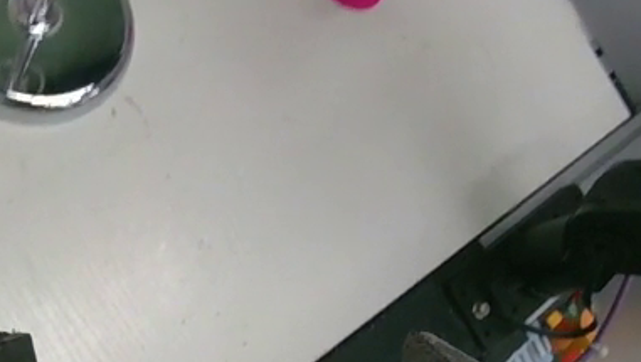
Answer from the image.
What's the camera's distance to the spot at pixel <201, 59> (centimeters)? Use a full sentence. The spot at pixel <201, 59> is at a depth of 56.8 cm.
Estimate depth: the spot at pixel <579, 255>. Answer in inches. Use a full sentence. The camera is separated from the spot at pixel <579, 255> by 23.4 in.
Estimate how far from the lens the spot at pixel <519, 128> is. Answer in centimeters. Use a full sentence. The camera sees the spot at pixel <519, 128> at a depth of 72.4 cm.
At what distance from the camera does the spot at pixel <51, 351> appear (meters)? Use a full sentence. The distance between the lens and the spot at pixel <51, 351> is 0.448 m.
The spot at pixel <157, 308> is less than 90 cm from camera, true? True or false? True.
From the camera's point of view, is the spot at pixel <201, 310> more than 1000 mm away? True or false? False.
